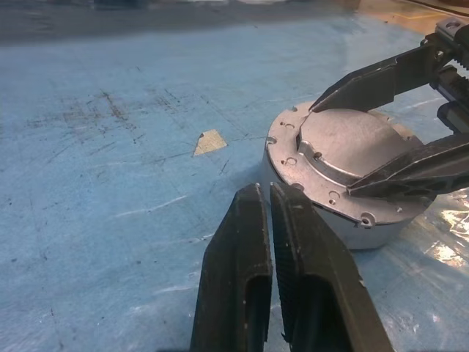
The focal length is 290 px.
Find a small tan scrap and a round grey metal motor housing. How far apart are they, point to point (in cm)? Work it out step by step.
Small tan scrap: pixel (211, 141), depth ≈ 22.2 cm
Round grey metal motor housing: pixel (345, 172), depth ≈ 14.3 cm
Offset in the image plane ≈ 7.7 cm
Depth offset = 22.2 - 14.3 = 7.9 cm
Straight-line distance = sqrt(offset in the image plane^2 + depth offset^2) = sqrt(7.7^2 + 7.9^2) = 11.0 cm
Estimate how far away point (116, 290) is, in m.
0.127
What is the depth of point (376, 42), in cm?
48.7
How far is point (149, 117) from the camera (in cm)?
24.1
